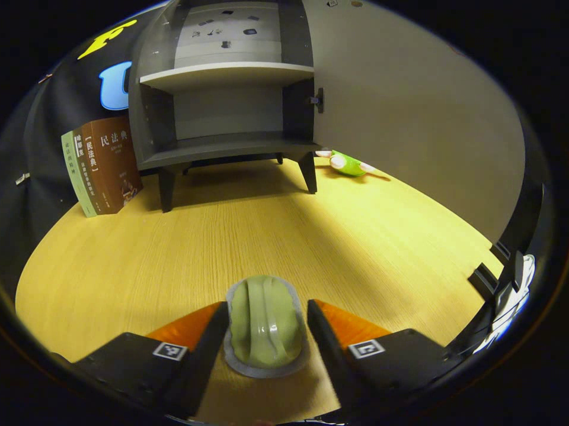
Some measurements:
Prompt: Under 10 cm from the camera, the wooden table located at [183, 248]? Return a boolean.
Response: False

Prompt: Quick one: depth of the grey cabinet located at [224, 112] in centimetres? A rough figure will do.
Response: Seen from the camera, the grey cabinet located at [224, 112] lies at a depth of 49 cm.

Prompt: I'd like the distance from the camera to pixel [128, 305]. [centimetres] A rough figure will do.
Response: The camera sees pixel [128, 305] at a depth of 15 cm.

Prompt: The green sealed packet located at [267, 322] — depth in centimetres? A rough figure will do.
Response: The camera's distance to the green sealed packet located at [267, 322] comes out to 11 cm.

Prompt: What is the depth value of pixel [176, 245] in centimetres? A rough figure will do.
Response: The distance from the camera to pixel [176, 245] is 26 cm.

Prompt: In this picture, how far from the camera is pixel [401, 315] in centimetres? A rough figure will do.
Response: Pixel [401, 315] has a depth from the camera of 16 cm.

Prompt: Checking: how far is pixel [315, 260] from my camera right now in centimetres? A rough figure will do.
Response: The distance between the lens and pixel [315, 260] is 25 cm.

